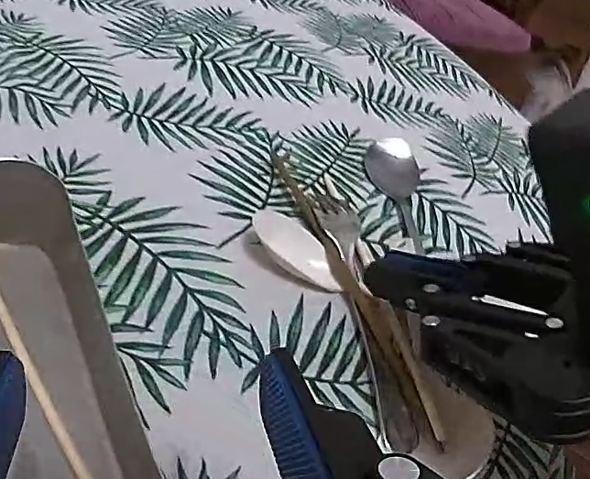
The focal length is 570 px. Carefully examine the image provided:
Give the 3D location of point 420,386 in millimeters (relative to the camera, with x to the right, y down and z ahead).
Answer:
(65, 71, 271)

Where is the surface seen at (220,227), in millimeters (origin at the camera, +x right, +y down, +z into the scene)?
(-42, -7, 318)

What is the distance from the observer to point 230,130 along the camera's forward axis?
15.27 inches

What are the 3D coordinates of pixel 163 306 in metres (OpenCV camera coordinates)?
(-0.063, 0.033, 0.268)

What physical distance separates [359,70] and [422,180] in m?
0.16

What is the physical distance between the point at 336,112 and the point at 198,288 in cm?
22.9

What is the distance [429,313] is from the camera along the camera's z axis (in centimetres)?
24.5

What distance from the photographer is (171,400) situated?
0.23m

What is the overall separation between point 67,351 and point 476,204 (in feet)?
1.05

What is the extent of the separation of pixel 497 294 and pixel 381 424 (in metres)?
0.08

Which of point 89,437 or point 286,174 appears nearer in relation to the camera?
point 89,437

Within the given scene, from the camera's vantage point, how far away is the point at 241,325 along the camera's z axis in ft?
0.90

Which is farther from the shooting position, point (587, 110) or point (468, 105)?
point (468, 105)

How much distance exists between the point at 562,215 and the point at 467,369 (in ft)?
0.23

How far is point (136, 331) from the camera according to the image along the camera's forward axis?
25.3 cm

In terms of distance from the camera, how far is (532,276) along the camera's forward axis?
0.826 ft

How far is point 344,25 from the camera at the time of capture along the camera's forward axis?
0.61m

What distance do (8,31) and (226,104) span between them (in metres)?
0.19

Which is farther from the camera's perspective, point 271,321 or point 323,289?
point 323,289

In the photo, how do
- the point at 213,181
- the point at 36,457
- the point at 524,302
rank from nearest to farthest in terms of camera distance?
the point at 36,457 → the point at 524,302 → the point at 213,181

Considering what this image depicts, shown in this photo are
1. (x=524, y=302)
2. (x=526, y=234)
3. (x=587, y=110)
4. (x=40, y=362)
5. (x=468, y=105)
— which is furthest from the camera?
(x=468, y=105)

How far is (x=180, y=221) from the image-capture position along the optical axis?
0.31m

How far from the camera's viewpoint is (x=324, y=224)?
1.073ft
